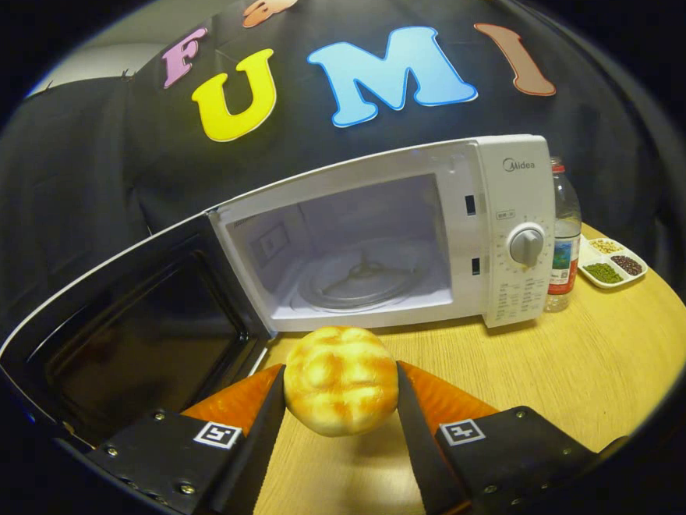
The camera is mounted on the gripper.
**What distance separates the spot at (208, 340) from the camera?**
Maybe 24.8 cm.

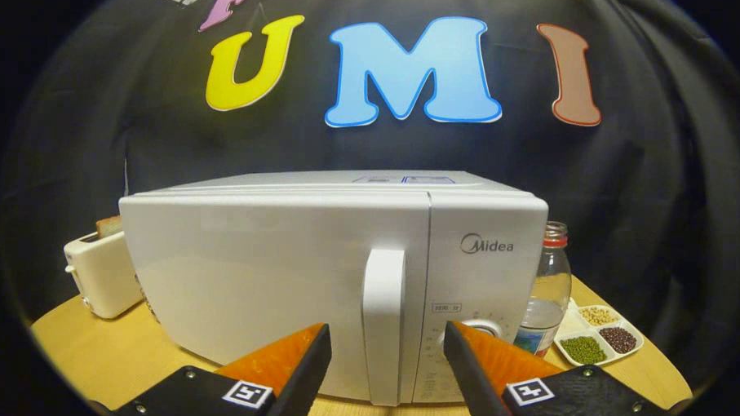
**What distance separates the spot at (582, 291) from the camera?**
Maybe 36.3 cm.

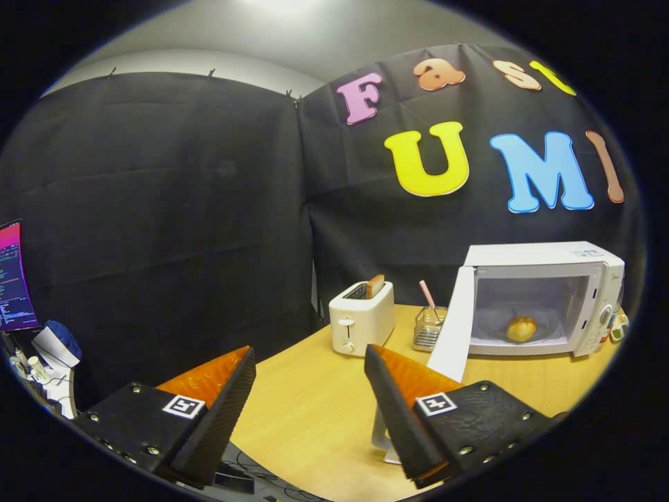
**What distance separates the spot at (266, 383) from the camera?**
Maybe 40.1 cm.

